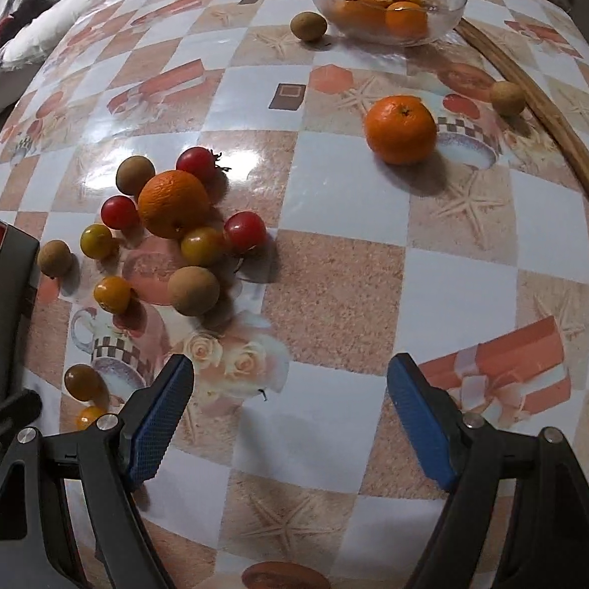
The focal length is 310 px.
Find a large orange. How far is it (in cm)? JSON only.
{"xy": [398, 127], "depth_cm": 12.9}
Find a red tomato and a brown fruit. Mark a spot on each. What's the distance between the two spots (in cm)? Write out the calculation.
Red tomato: pixel (245, 229), depth ≈ 13.9 cm
Brown fruit: pixel (194, 290), depth ≈ 13.7 cm
Offset in the image plane ≈ 3.6 cm
Depth offset = 13.9 − 13.7 = 0.2 cm
Straight-line distance = √(offset in the image plane² + depth offset²) = √(3.6² + 0.2²) = 3.6 cm
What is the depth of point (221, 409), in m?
0.143
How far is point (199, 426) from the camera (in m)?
0.143
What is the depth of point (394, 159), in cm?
14.3
